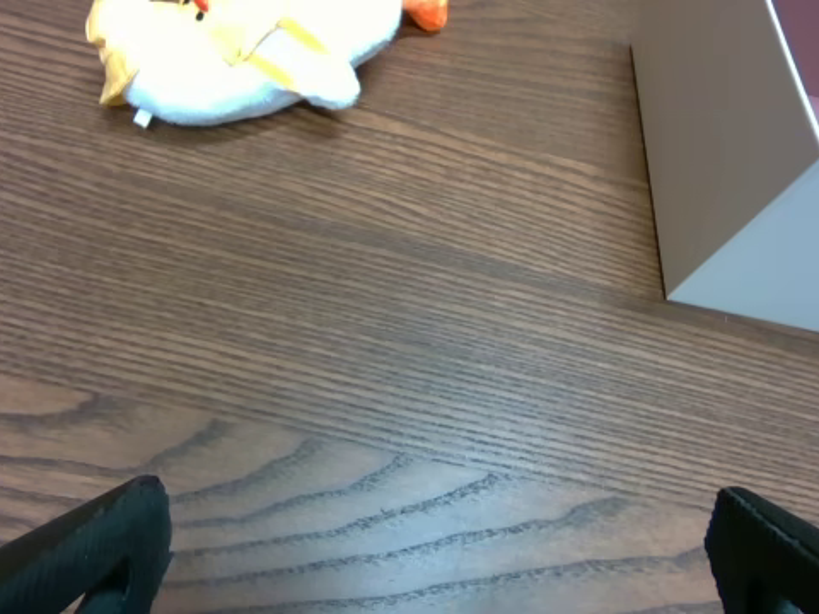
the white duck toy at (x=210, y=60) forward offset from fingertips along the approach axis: 0.163 m
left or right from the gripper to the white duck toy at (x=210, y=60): left
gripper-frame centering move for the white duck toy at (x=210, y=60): left: 0.090 m, up: 0.065 m
